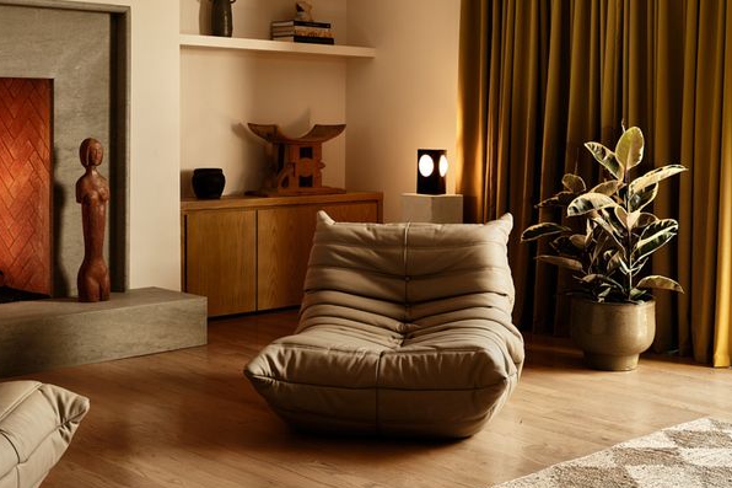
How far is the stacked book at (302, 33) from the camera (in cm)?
630.1
